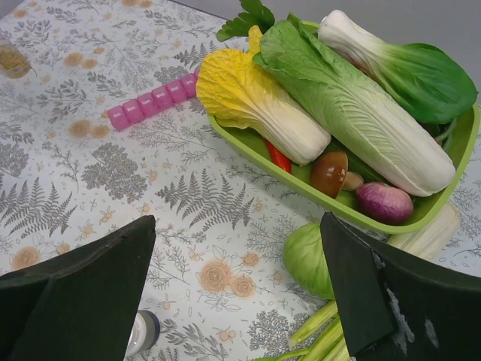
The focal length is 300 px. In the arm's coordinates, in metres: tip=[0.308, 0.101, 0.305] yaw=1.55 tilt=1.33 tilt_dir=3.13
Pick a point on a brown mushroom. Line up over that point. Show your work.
Brown mushroom: pixel (331, 177)
Going straight down, the gripper lands at: (250, 288)
Offset right in the picture ~ 0.112 m
Offset up in the picture ~ 0.134 m
Picture right, in the arm's axes = (cos(yaw), sin(yaw)) = (cos(1.55), sin(1.55)) = (0.021, 1.000)
Picture up, in the arm's axes = (-sin(yaw), cos(yaw)) = (-1.000, 0.021)
Move = offset right * picture right + offset up * picture up = 0.112 * (0.021, 1.000) + 0.134 * (-1.000, 0.021) = (-0.132, 0.115) m
Target = tip + move = (0.308, 0.101) + (-0.132, 0.115) = (0.176, 0.216) m
Length of the move = sqrt((-0.132)**2 + 0.115**2) = 0.175 m
Lined up to begin with (within 0.02 m)? 0.175 >= 0.02, so no
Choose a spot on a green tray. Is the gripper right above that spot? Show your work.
Green tray: pixel (463, 150)
Going straight down, the gripper lands at: (250, 288)
Offset right in the picture ~ 0.282 m
Offset up in the picture ~ 0.160 m
Picture right, in the arm's axes = (cos(yaw), sin(yaw)) = (cos(1.55), sin(1.55)) = (0.021, 1.000)
Picture up, in the arm's axes = (-sin(yaw), cos(yaw)) = (-1.000, 0.021)
Move = offset right * picture right + offset up * picture up = 0.282 * (0.021, 1.000) + 0.160 * (-1.000, 0.021) = (-0.154, 0.285) m
Target = tip + move = (0.308, 0.101) + (-0.154, 0.285) = (0.154, 0.386) m
Length of the move = sqrt((-0.154)**2 + 0.285**2) = 0.324 m
Lined up (within 0.02 m)? 0.324 >= 0.02, so no
